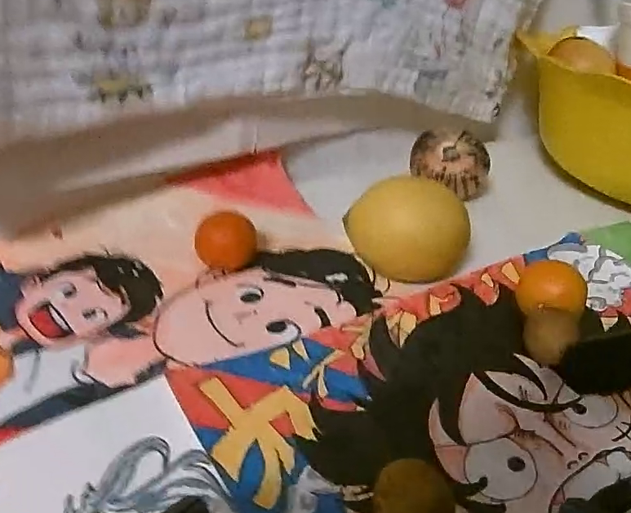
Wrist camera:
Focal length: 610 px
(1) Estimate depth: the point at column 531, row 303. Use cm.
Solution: Roughly 27.0cm from the viewpoint.
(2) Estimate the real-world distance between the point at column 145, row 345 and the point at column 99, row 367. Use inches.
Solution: Close to 1.0in.
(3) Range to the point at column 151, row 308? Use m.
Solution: 0.298m from the camera.
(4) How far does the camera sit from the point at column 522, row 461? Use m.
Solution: Somewhere near 0.212m.
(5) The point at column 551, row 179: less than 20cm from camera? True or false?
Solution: false
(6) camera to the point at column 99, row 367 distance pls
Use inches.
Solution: I'd say 10.2in.
